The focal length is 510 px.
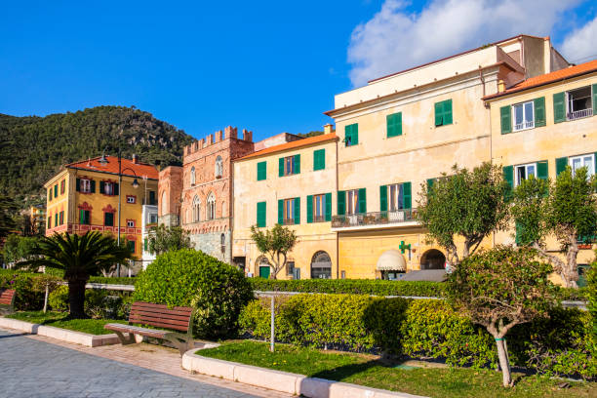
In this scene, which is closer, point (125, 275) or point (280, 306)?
point (280, 306)

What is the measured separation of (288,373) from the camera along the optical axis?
7.75m

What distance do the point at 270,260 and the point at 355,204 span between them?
346 inches

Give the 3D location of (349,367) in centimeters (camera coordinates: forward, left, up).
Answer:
(841, -85, -280)

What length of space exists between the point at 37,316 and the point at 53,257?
9.27ft

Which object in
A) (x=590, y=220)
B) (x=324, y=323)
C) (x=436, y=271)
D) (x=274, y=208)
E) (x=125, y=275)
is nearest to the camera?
(x=324, y=323)

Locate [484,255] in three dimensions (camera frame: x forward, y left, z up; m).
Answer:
(7.59, -2.79, -0.84)

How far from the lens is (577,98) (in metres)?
23.7

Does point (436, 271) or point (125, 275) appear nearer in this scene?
point (436, 271)

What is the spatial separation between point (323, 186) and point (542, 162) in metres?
14.4

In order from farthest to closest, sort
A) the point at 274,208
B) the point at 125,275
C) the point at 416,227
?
the point at 125,275 > the point at 274,208 > the point at 416,227

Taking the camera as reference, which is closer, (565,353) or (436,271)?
(565,353)

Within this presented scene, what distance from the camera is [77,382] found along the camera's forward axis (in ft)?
26.3

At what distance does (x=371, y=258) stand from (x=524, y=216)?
12.1 m

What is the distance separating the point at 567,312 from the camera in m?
7.44

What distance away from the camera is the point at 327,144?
34.6 metres

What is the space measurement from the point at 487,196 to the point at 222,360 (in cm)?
1582

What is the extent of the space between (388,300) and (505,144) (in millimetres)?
18847

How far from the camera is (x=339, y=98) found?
34.1m

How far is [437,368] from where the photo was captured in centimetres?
838

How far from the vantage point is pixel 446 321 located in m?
8.31

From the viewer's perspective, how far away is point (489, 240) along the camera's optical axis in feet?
85.4

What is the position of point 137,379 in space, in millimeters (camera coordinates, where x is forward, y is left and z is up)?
(8211, 2623, -2940)
